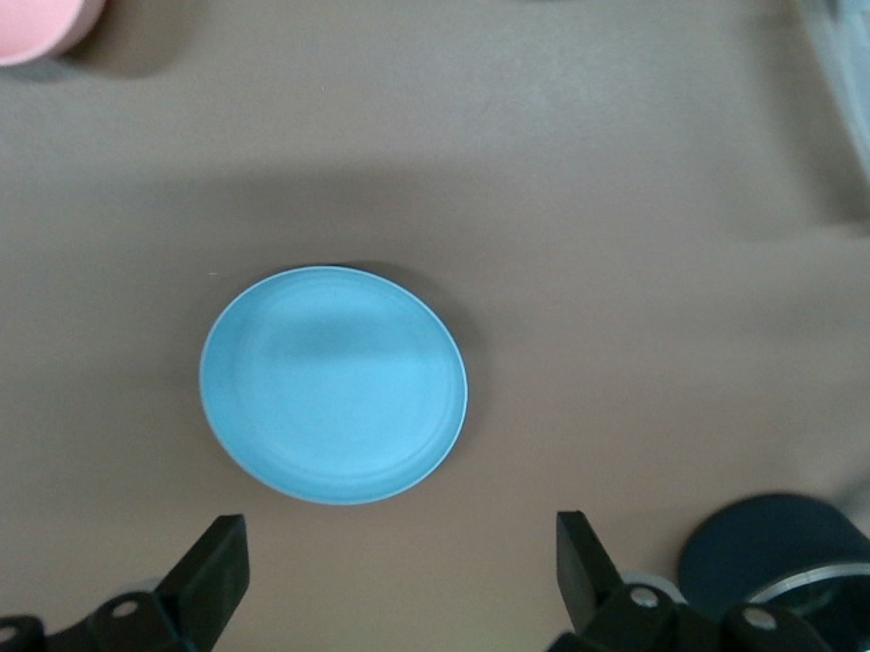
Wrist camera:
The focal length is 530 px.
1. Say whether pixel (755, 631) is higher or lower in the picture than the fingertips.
lower
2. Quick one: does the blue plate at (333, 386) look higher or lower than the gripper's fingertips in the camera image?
higher
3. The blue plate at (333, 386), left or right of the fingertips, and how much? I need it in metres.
0.069 to the left
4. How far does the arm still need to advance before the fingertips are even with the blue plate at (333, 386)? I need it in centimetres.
24.9
